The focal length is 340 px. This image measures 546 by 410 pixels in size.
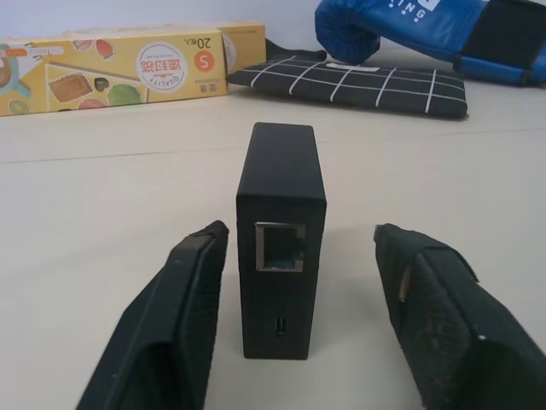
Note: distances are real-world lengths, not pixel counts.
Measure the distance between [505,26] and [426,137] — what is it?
19.5cm

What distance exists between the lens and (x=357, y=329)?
103 millimetres

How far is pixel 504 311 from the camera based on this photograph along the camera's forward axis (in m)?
0.06

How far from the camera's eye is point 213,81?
1.074 feet

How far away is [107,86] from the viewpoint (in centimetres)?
30.6

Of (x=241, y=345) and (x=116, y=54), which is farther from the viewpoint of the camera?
(x=116, y=54)

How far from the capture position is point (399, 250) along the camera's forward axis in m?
0.09

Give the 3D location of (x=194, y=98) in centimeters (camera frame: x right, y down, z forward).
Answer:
(-7.7, -10.8, 33.2)

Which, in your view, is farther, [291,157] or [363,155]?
[363,155]

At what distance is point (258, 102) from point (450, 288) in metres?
0.28

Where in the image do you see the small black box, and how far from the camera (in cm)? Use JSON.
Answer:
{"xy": [281, 171], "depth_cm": 8.5}

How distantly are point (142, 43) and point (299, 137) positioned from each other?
0.25 metres

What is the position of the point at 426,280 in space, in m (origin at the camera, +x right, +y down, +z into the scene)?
(0.033, 0.016, 0.071)

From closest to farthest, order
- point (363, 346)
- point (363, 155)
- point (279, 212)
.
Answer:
point (279, 212) → point (363, 346) → point (363, 155)

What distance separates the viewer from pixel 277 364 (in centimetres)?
9.7

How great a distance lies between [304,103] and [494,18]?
0.21 meters

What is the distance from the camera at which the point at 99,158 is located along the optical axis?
0.22 metres

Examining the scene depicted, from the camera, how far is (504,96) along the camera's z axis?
32.0cm
